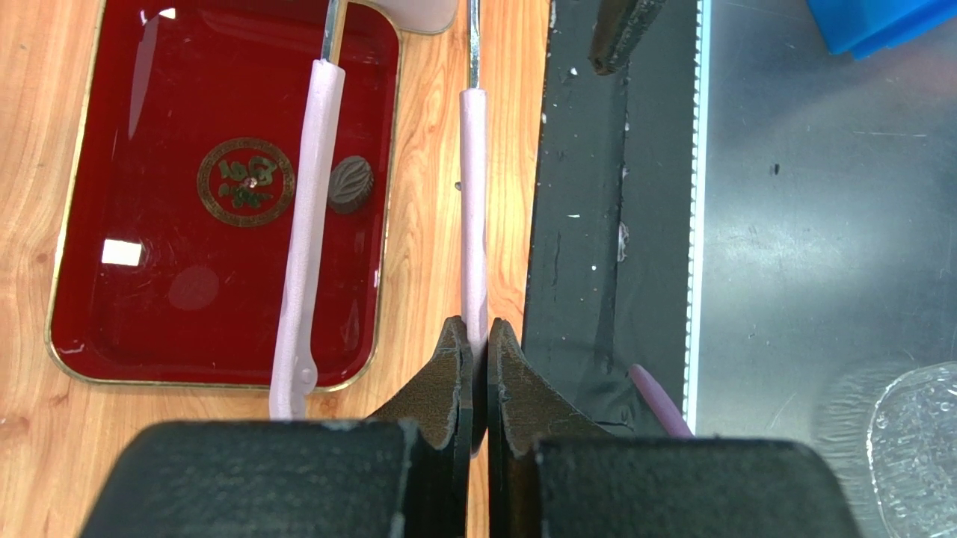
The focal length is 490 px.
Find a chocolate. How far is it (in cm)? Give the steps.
Pixel: (350, 180)
Opposite edges: (347, 213), (354, 155)
Span in pixels = √((354 - 347)² + (213 - 155)²) = 58 px
Physical span ≈ 3.5 cm
Depth = focal length · physical span / span in pixels = 490 · 3.5 / 58 = 29.6 cm
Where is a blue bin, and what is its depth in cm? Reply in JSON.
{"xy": [865, 25], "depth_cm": 36.4}
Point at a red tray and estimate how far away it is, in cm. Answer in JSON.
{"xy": [170, 255], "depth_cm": 27.8}
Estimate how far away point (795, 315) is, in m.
0.361
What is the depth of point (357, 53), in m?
0.315
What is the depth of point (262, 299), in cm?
28.6
